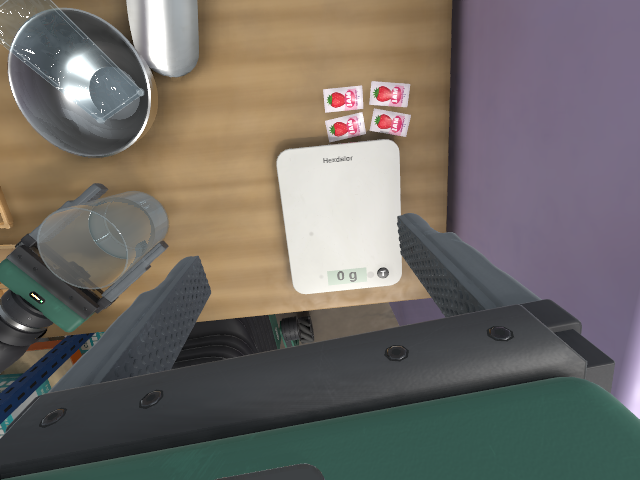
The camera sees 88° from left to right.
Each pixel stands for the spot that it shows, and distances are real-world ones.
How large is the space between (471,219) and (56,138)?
520 mm

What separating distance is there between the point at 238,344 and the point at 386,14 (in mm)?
736

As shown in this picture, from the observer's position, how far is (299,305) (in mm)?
544

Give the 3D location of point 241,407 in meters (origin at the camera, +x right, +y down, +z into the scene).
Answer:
(-0.014, 0.031, 0.061)

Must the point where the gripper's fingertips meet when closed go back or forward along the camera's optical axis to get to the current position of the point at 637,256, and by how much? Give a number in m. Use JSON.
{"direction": "forward", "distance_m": 0.031}

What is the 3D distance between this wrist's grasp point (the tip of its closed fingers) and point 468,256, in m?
0.09

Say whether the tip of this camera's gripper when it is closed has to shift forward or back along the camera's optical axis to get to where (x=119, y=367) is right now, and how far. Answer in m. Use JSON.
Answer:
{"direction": "back", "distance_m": 0.083}

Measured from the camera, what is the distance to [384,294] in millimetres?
543

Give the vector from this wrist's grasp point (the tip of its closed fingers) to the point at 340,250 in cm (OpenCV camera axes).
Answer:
(4.1, 0.7, 31.2)

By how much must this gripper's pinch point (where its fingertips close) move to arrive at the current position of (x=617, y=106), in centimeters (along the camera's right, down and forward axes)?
(20.6, -9.6, 3.5)

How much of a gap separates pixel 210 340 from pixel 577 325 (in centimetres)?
84.3

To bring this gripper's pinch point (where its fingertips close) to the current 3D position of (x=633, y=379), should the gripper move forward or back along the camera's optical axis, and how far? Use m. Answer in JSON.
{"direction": "forward", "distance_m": 0.047}

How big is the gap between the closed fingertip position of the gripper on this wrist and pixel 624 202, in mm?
219

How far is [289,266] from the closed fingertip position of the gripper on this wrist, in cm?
34.0

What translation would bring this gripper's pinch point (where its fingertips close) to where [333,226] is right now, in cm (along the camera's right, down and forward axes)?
(3.0, -2.8, 30.0)

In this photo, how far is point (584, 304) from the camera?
0.870 feet

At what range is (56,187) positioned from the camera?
0.47 meters

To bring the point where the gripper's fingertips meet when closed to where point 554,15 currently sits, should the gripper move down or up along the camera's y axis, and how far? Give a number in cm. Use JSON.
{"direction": "up", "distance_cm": 18.7}

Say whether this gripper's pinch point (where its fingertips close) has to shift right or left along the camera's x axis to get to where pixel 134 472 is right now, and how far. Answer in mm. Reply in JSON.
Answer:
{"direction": "left", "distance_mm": 19}

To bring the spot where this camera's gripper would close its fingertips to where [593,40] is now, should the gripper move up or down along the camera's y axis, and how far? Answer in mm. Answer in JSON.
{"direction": "up", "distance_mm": 148}
